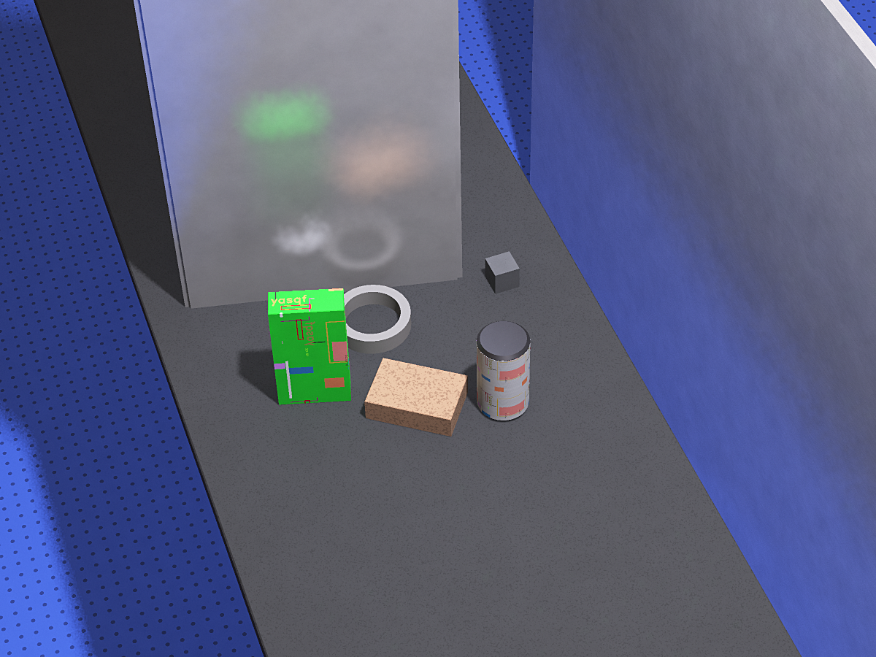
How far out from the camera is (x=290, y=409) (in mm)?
2471

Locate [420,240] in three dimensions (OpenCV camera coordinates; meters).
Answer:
(-0.023, -0.116, 2.558)

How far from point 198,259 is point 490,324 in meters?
0.41

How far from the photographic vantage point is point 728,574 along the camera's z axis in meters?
2.28

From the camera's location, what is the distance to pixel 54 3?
3.05 metres

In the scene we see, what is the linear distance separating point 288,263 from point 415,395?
267mm

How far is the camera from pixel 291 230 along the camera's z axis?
8.246ft

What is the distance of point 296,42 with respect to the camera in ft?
7.52

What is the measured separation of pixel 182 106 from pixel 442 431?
515 millimetres

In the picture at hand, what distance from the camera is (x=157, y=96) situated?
2.32 meters

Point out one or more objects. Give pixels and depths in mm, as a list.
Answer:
- box (416,397): 2436 mm

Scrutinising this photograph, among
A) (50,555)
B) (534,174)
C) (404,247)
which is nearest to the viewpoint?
(404,247)

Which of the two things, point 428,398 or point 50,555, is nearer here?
point 428,398

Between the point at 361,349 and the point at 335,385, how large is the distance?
92 millimetres

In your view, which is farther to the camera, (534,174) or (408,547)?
(534,174)

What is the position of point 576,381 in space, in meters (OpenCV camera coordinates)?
(0.178, 0.068, 2.493)

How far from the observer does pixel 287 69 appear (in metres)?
2.32

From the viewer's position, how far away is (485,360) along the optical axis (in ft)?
7.80
